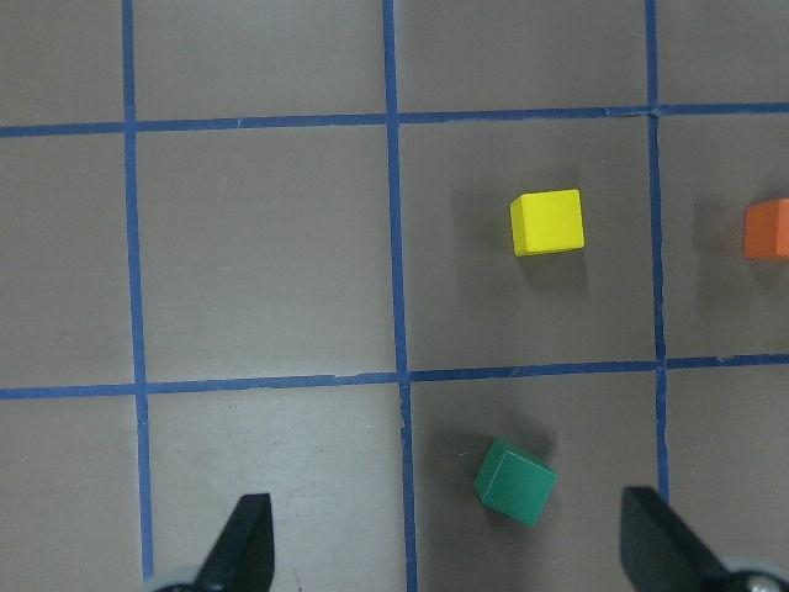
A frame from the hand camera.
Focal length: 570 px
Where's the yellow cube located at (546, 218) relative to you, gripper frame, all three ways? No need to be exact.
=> 110 mm to the right, then 87 mm up, then 333 mm forward
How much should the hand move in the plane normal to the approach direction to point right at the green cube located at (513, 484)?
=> 82 mm to the right, then 134 mm down
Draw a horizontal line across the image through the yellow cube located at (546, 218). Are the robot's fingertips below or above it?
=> below
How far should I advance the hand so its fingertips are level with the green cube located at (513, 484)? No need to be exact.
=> 307 mm
